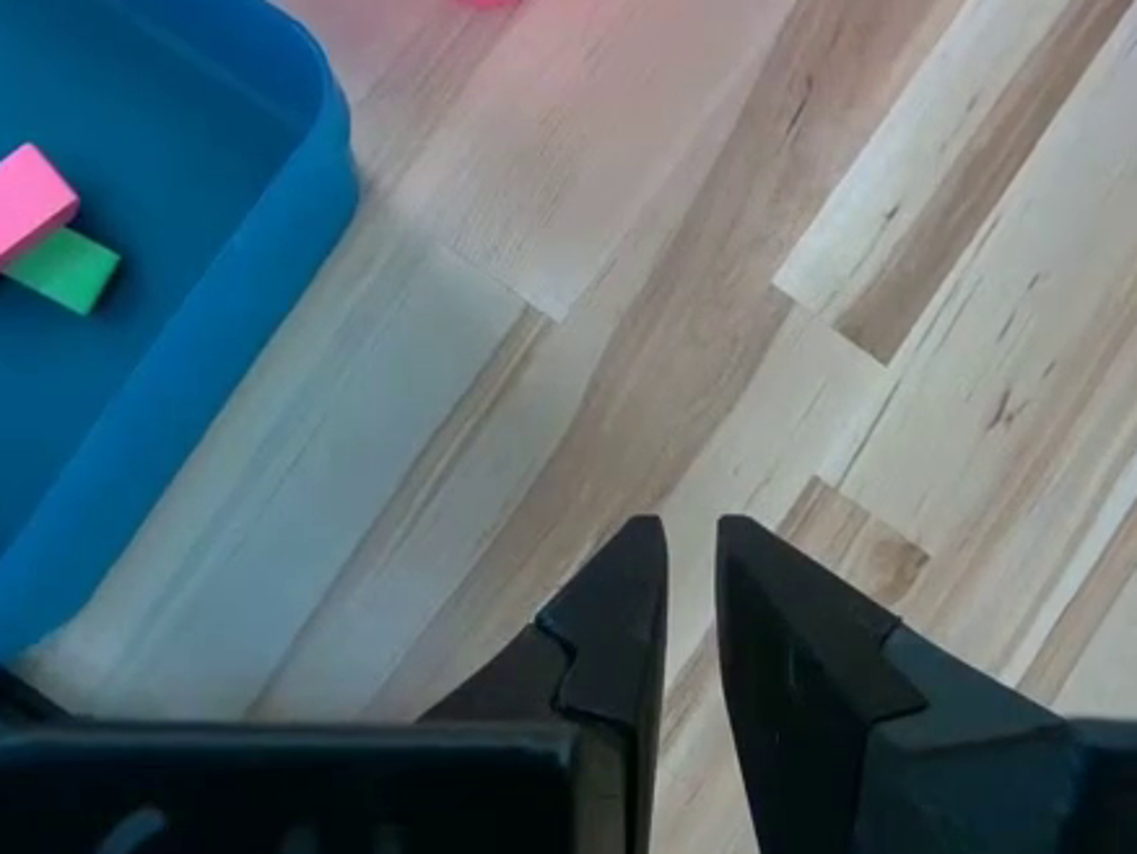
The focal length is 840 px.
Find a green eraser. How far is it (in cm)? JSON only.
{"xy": [68, 266], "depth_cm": 23.4}
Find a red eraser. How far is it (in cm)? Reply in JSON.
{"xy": [11, 208], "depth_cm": 22.6}
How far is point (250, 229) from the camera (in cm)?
18.4
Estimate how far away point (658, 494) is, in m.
0.249
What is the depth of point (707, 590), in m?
0.248
